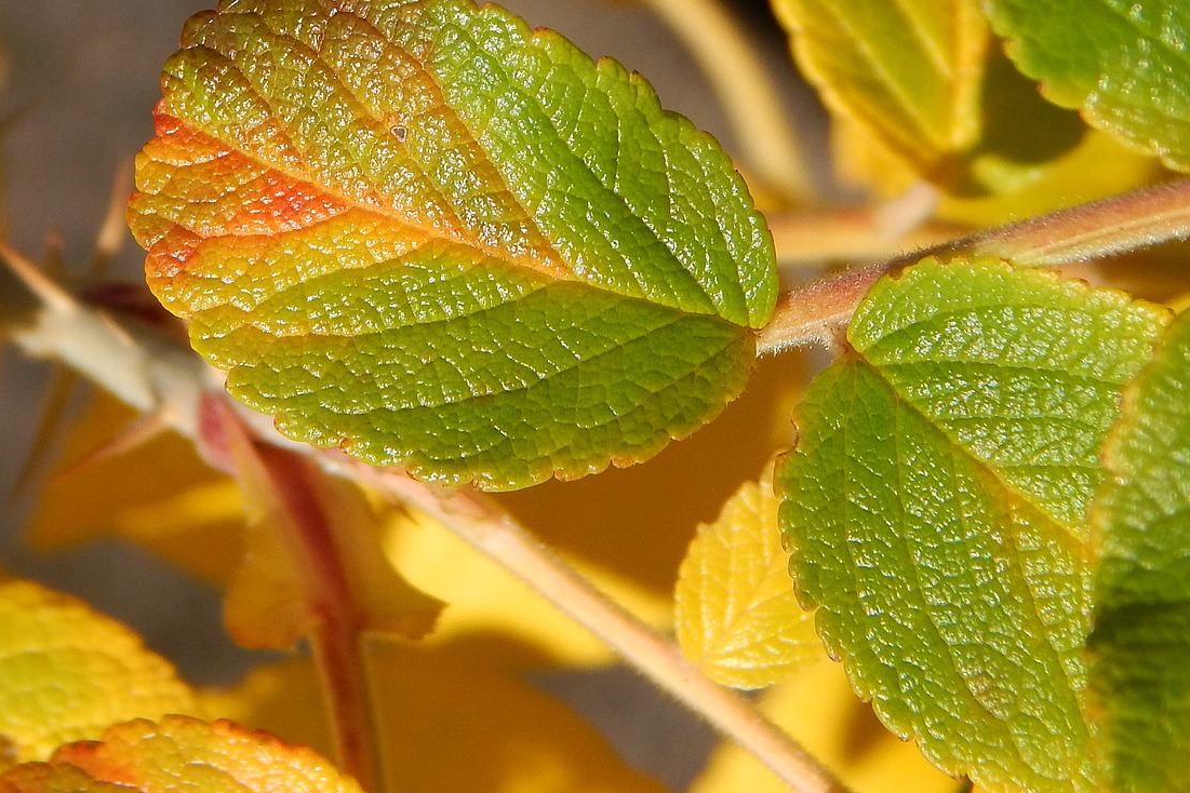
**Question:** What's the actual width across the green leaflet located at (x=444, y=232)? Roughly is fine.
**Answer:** 22 millimeters

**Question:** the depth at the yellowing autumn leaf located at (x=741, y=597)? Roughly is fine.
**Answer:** 116 millimeters

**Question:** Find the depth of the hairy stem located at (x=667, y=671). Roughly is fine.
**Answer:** 115 millimeters

